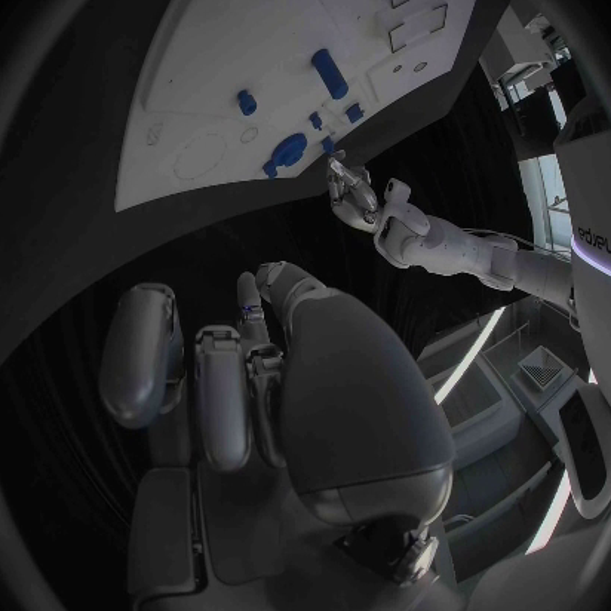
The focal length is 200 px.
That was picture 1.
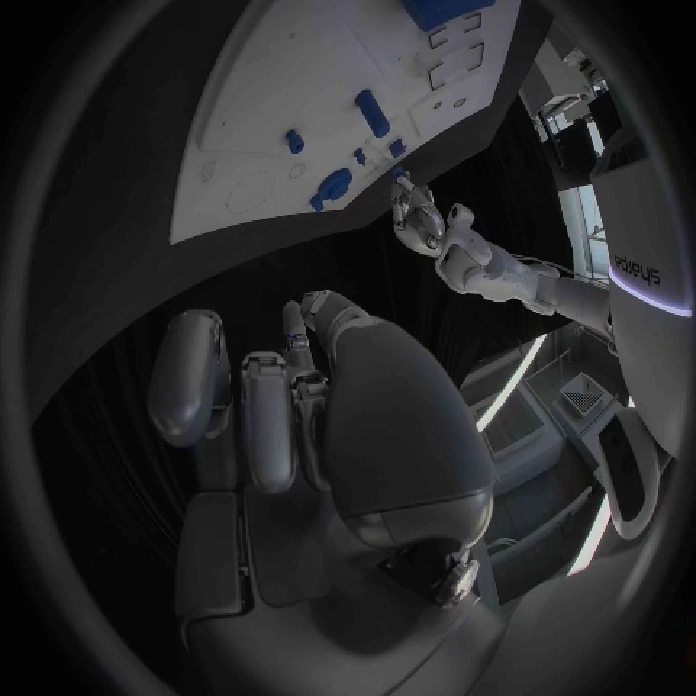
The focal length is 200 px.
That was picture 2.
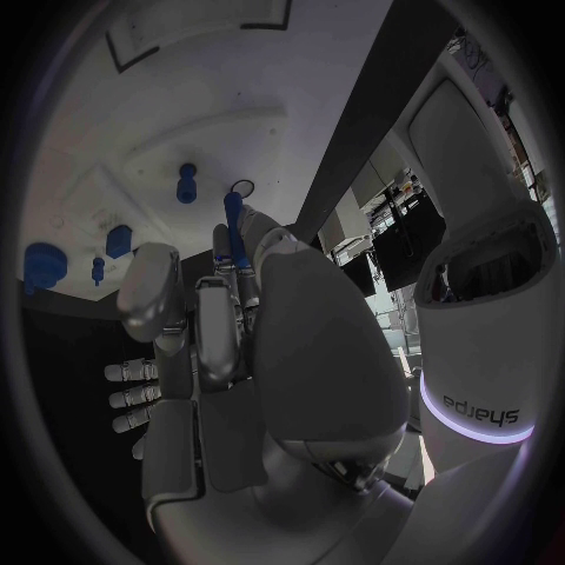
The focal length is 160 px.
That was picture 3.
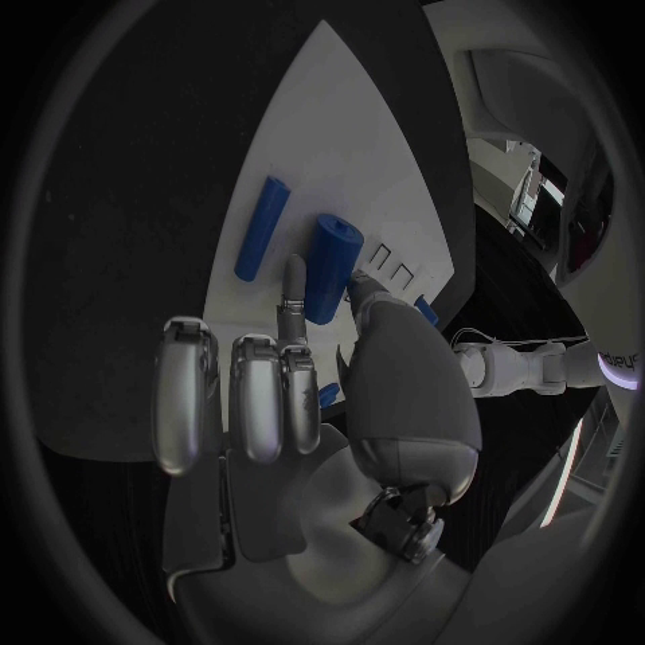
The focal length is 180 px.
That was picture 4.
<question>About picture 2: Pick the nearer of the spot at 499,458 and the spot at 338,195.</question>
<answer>spot at 338,195</answer>
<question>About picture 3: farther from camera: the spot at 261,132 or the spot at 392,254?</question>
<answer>spot at 392,254</answer>
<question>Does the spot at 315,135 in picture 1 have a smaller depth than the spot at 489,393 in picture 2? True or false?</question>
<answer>True</answer>
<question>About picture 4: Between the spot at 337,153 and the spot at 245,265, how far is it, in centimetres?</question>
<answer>7.8</answer>
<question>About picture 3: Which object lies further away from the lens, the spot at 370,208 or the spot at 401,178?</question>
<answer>spot at 370,208</answer>
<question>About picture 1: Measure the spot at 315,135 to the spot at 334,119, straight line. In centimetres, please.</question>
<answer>4.0</answer>
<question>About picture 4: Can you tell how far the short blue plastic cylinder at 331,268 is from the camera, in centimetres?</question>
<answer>11.1</answer>
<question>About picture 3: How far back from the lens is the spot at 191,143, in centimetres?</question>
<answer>7.4</answer>
